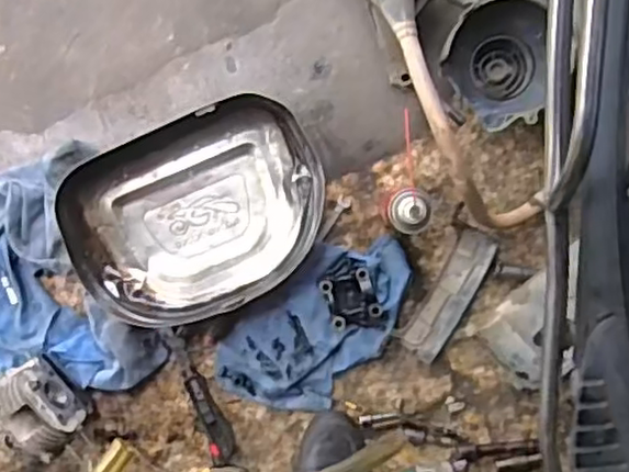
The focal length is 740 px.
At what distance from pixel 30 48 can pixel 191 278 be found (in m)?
0.437

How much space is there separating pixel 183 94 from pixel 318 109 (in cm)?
20.3

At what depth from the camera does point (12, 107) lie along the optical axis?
1101 mm

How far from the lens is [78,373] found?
3.571 ft

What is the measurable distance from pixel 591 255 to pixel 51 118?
0.809m

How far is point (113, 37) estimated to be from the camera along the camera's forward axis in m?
1.104

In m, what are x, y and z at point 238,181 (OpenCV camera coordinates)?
(-0.112, -0.081, 1.088)

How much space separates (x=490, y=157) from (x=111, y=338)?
62.0cm

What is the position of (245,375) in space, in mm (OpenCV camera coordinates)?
(-104, 211, 1105)

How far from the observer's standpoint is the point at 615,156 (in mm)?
567

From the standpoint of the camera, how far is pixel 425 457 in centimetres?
111.5

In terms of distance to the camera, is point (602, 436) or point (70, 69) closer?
point (602, 436)

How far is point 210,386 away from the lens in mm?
1109

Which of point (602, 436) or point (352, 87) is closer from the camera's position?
point (602, 436)

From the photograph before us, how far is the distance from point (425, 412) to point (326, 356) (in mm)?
176

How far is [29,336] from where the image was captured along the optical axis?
43.10 inches

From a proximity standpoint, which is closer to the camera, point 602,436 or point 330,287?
point 602,436

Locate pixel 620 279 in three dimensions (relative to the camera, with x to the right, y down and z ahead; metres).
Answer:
(0.246, 0.035, 0.601)

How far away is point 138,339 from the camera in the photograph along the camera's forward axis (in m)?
1.074

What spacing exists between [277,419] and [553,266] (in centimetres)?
60.0

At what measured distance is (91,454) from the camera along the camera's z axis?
3.614 ft
